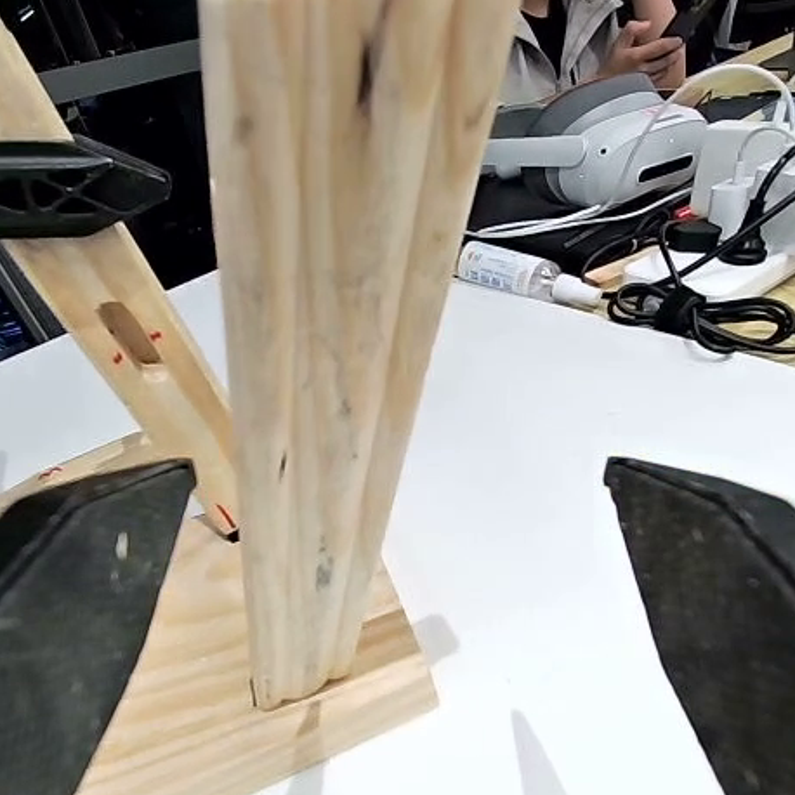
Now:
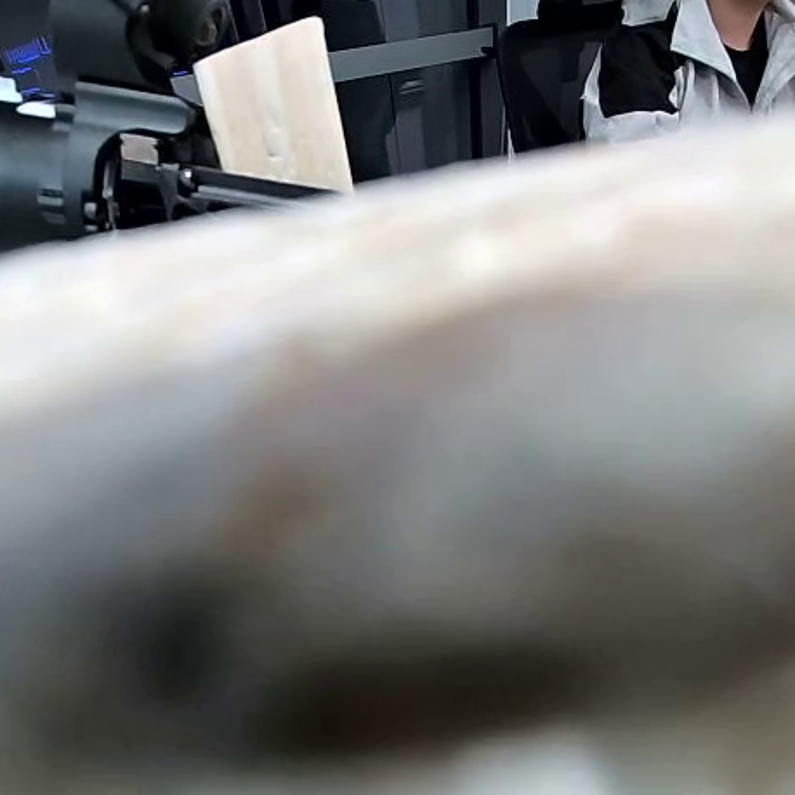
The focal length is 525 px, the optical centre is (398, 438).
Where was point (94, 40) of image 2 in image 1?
out of view
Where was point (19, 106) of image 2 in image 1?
out of view
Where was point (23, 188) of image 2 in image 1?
out of view
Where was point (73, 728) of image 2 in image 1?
out of view
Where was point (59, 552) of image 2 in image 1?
out of view
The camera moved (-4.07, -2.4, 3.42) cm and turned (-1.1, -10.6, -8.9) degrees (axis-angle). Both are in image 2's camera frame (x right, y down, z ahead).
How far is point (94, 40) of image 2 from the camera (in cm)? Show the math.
Same point in image 1: out of view, so can't triangulate
Depth by eye: about 15.0 cm
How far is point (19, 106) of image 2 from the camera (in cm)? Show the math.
Same point in image 1: out of view, so can't triangulate
Depth by eye: about 15.9 cm
